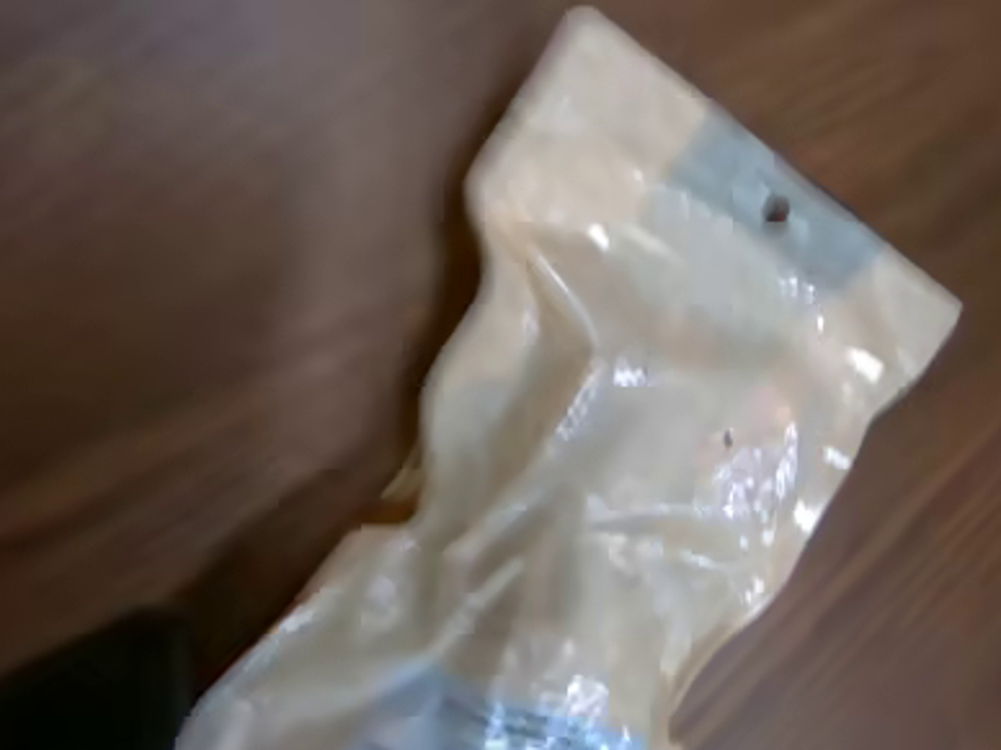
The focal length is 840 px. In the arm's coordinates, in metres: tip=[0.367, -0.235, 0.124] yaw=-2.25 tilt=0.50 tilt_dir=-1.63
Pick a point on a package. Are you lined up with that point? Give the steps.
Package: pixel (697, 331)
Spot straight below the gripper: (397, 407)
Gap right in the picture ≈ 0.071 m
Gap up in the picture ≈ 0.020 m
Picture right, in the arm's axes = (cos(yaw), sin(yaw)) = (cos(-2.25), sin(-2.25)) = (-0.628, -0.778)
Picture up, in the arm's axes = (-sin(yaw), cos(yaw)) = (0.778, -0.628)
Move = gap right * picture right + gap up * picture up = 0.071 * (-0.628, -0.778) + 0.020 * (0.778, -0.628) = (-0.029, -0.068) m
Goal = tip + move = (0.367, -0.235) + (-0.029, -0.068) = (0.338, -0.303) m
Length of the move = sqrt((-0.029)^2 + (-0.068)^2) = 0.074 m
Lined up (within 0.02 m)? 0.074 >= 0.02, so no
